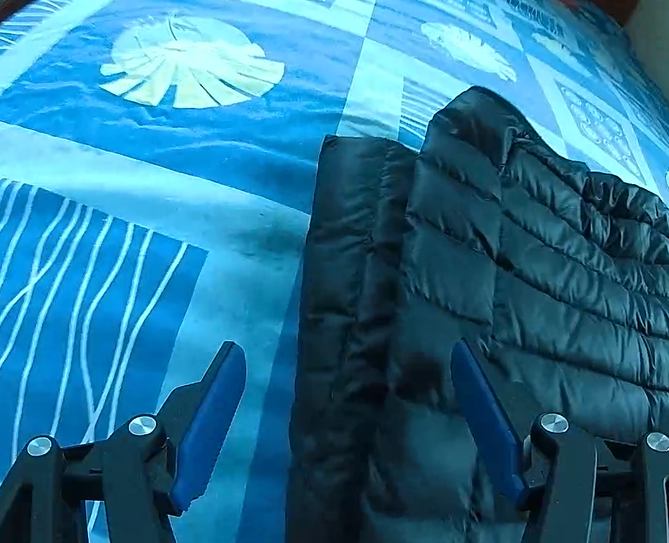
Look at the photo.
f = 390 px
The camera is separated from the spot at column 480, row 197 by 16 cm.
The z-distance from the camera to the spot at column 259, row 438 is 14 cm.
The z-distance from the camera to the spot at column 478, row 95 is 18 cm.
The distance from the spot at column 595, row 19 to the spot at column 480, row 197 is 156 cm.
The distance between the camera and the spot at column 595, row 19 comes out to 98 cm.
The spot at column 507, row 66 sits 39 cm from the camera.
